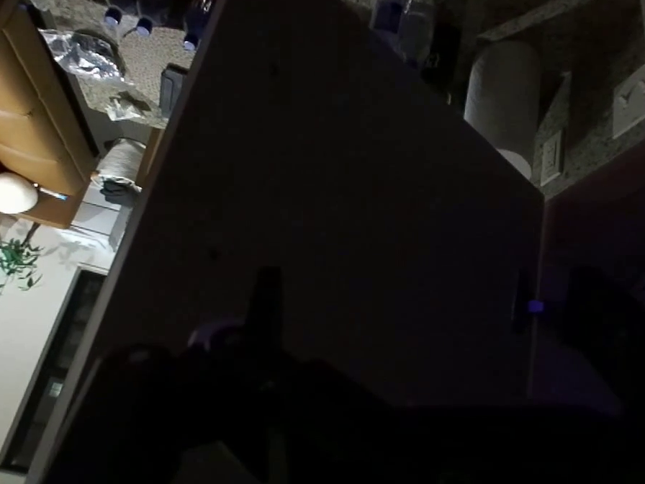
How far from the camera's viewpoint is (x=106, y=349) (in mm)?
255

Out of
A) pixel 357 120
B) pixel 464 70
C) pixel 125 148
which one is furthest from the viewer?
pixel 125 148

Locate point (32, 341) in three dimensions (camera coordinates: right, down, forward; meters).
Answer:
(-2.744, 0.939, 5.051)

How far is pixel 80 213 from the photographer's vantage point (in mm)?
4920

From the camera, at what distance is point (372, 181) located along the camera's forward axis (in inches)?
15.71

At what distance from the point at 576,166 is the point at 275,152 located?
90.8cm

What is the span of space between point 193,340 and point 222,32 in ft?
0.603

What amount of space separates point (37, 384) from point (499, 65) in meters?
5.079

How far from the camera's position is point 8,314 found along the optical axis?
5.075 meters

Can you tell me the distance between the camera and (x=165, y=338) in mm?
275

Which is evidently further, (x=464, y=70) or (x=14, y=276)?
(x=14, y=276)

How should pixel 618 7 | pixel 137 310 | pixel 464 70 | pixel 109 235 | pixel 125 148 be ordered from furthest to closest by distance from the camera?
pixel 109 235 → pixel 125 148 → pixel 464 70 → pixel 618 7 → pixel 137 310

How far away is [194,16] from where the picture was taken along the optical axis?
43.56 inches

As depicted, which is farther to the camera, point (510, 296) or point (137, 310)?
point (510, 296)

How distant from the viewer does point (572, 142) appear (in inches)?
43.48

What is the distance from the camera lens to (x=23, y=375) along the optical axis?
4.921 metres

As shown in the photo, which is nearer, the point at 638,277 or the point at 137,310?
the point at 137,310

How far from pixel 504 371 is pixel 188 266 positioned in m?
0.336

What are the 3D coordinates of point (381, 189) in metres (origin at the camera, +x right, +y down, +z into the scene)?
(0.046, -0.041, 0.406)

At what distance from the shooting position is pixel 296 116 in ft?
1.158

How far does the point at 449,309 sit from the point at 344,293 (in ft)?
0.411

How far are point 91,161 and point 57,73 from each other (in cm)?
125.6

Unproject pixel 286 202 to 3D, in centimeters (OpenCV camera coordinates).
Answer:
(-2.3, -2.6, 34.1)
